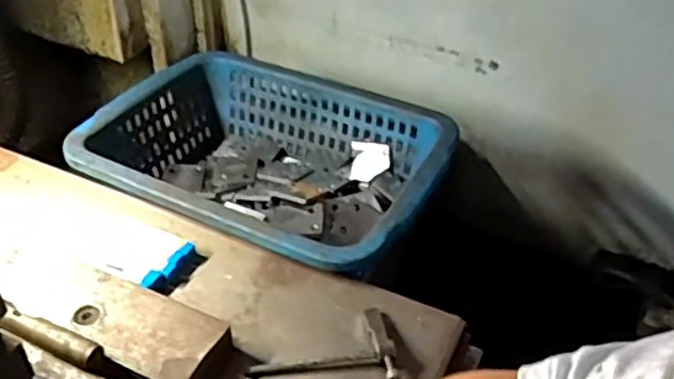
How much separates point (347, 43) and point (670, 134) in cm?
42.1

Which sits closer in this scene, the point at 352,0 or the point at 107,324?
the point at 107,324

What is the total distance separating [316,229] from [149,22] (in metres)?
0.46

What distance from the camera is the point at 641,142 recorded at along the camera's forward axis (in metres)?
0.82

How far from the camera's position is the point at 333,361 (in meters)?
0.49

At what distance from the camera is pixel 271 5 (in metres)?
0.93

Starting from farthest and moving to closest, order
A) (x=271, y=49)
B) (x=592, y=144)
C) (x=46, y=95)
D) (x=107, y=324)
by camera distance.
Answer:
(x=46, y=95) > (x=271, y=49) > (x=592, y=144) > (x=107, y=324)

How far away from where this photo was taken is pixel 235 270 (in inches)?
22.08

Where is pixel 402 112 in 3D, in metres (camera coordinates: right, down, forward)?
(0.069, -0.081, 0.724)

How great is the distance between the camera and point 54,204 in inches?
23.83

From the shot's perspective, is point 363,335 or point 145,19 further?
point 145,19

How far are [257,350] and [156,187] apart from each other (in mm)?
186

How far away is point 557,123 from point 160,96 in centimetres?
47.3

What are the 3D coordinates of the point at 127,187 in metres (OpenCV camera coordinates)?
(-0.187, -0.002, 0.615)

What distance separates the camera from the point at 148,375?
0.45 metres

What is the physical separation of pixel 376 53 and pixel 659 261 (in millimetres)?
458

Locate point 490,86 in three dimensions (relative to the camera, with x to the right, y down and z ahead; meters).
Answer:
(0.190, -0.128, 0.855)

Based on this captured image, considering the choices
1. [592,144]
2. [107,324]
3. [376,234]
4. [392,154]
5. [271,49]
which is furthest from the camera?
[271,49]

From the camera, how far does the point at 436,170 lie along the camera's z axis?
2.101 feet

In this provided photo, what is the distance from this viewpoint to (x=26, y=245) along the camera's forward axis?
54.5cm

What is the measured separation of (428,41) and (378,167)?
0.19 meters

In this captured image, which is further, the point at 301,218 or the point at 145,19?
the point at 145,19

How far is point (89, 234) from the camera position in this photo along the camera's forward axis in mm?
569
